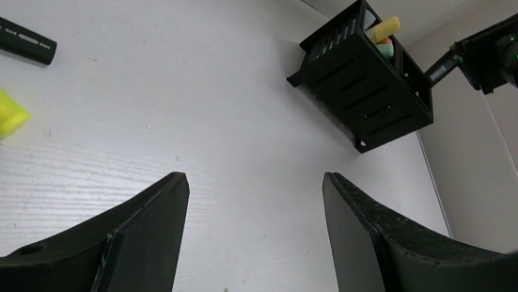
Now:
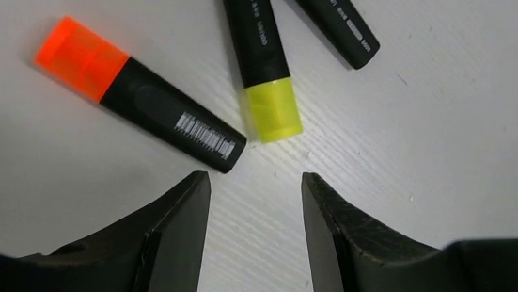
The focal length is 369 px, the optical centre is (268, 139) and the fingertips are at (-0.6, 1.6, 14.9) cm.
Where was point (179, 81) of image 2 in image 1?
out of view
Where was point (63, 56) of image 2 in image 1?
out of view
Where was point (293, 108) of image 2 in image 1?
[11, 101]
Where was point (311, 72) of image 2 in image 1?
[12, 77]
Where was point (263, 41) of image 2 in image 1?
out of view
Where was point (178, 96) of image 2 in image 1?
out of view
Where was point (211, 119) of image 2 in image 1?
out of view
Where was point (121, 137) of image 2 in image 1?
out of view
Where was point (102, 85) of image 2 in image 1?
out of view
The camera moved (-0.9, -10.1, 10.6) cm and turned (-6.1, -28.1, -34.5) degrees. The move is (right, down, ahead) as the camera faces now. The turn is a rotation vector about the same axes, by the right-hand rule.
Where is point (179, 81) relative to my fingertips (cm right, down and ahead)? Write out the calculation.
In image 1: out of view, so can't triangulate
Depth by eye ≈ 19.3 cm
Right of the camera = (x - centre x) × depth / focal length = (179 - 268) × 19.3 / 369 = -4.7 cm
Down from the camera = (y - centre y) × depth / focal length = (81 - 139) × 19.3 / 369 = -3.0 cm
Offset = (right, down, depth) - fingertips = (-4.7, -3.0, 19.3) - (-0.6, 1.6, 14.9) = (-4.1, -4.6, 4.4) cm
Between the fingers? no
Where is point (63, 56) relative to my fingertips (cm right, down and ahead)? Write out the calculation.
In image 1: out of view, so can't triangulate
Depth by eye ≈ 16.0 cm
Right of the camera = (x - centre x) × depth / focal length = (63 - 268) × 16.0 / 369 = -8.9 cm
Down from the camera = (y - centre y) × depth / focal length = (56 - 139) × 16.0 / 369 = -3.6 cm
Offset = (right, down, depth) - fingertips = (-8.9, -3.6, 16.0) - (-0.6, 1.6, 14.9) = (-8.3, -5.2, 1.1) cm
Between the fingers? no
